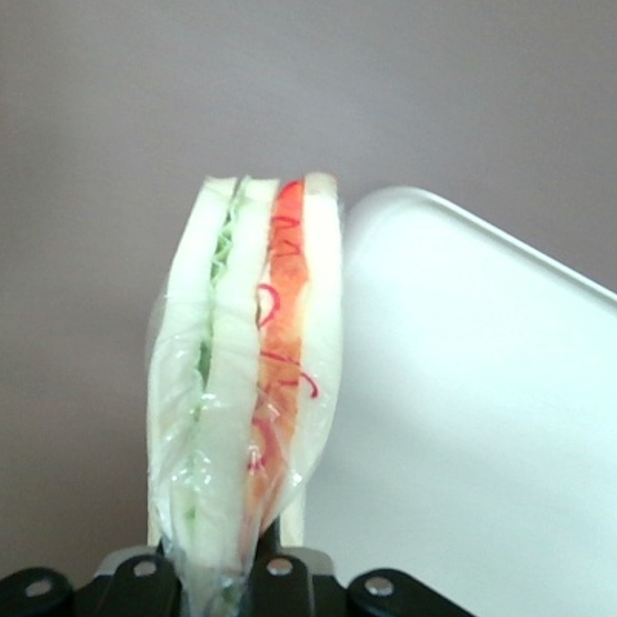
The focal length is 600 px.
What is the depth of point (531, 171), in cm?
32.4
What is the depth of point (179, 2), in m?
0.32
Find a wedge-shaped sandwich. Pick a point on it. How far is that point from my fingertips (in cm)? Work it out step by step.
Where the fingertips would meet: pixel (230, 520), depth ≈ 16.3 cm
Wedge-shaped sandwich: pixel (246, 399), depth ≈ 14.3 cm
Forward = object depth − fingertip depth = 14.3 − 16.3 = -2.0 cm
Right of the fingertips ≈ 0.5 cm
Down from the fingertips ≈ -3.6 cm
Straight-line distance = √(forward² + right² + down²) = √((-2.0)² + 0.5² + (-3.6)²) = 4.1 cm
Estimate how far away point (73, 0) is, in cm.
32.6
